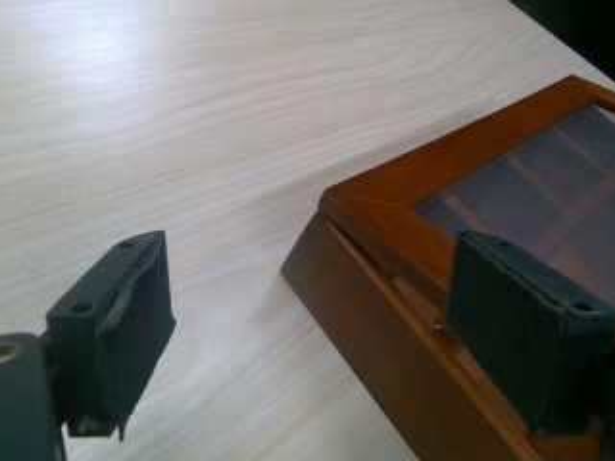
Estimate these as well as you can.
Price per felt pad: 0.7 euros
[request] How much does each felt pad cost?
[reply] Each felt pad costs 0.7 euros.
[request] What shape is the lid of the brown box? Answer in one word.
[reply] Rectangular
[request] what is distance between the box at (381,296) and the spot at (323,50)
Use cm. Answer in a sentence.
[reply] The distance is about 24.6 cm.
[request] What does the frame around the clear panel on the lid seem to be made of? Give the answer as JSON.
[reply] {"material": "wood"}
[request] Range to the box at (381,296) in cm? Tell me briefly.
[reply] 16.2 cm, roughly.
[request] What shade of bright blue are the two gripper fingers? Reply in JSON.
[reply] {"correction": "The gripper fingers are not bright blue", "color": "black or very dark grey"}
